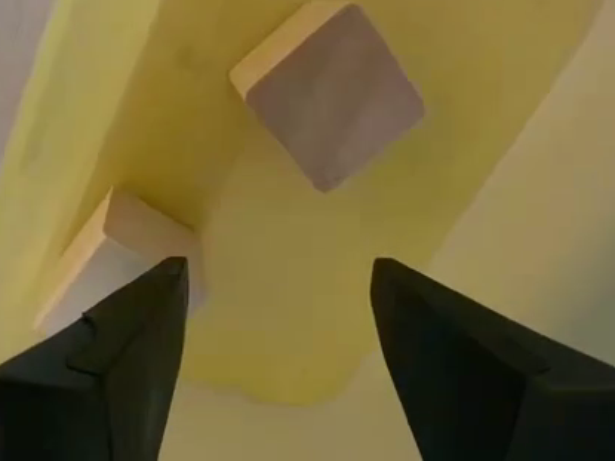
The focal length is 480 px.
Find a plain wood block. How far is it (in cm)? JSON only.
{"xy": [325, 88], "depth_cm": 9.8}
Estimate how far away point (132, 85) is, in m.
0.12
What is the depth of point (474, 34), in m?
0.13
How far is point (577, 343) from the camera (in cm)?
18.0
